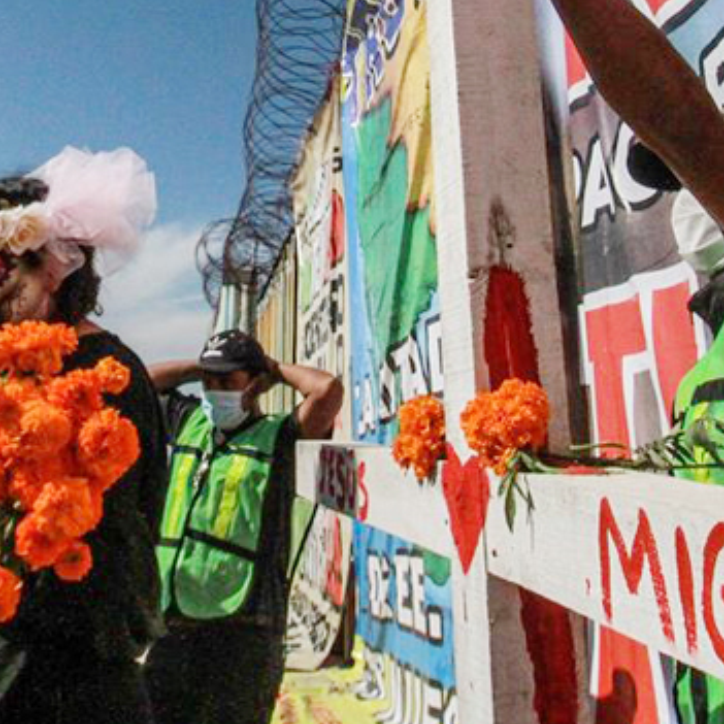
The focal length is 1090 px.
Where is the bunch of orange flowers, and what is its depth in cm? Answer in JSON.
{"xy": [36, 458], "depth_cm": 139.9}
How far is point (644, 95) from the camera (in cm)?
91.7
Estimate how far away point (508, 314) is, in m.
1.009
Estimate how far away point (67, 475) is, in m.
1.428
